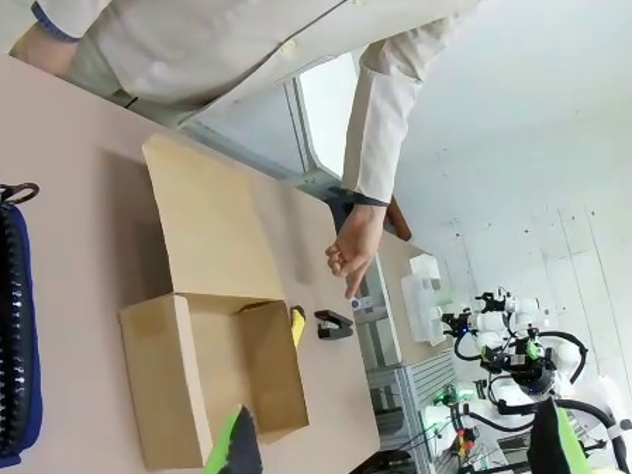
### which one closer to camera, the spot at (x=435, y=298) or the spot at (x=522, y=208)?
The spot at (x=435, y=298).

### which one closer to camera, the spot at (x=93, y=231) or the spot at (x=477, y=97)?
The spot at (x=93, y=231).

